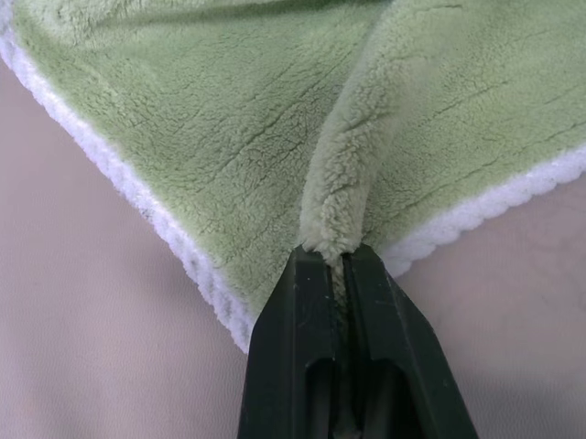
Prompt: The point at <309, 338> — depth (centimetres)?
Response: 6.1 centimetres.

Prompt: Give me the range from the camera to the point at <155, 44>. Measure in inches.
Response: 5.0 inches.

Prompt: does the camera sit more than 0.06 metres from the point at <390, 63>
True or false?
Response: True.

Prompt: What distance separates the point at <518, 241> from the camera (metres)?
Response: 0.106 metres.

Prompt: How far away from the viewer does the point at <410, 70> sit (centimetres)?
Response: 9.9 centimetres.

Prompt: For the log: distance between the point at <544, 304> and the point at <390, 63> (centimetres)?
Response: 8.2 centimetres.

